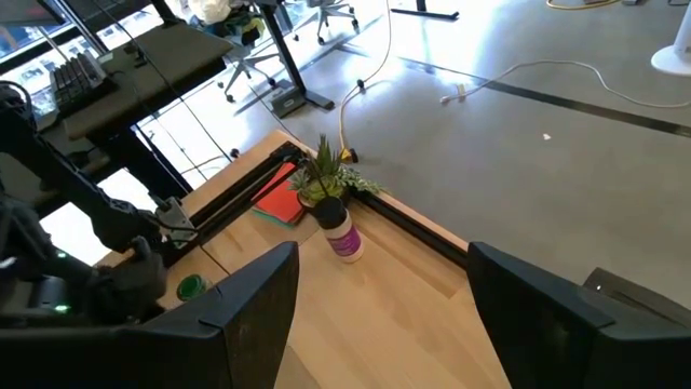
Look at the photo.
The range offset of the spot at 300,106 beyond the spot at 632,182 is 4.2 ft.
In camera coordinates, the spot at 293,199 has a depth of 2.4 ft.
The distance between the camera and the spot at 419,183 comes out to 5.8 ft.
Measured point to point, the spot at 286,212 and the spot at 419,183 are 3.8 ft apart.
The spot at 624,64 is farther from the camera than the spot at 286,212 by 3.8 ft.
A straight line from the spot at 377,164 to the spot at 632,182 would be 3.8 ft long.
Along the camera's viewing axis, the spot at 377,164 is 6.4 ft out.
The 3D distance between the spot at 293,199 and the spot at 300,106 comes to 6.8 ft.
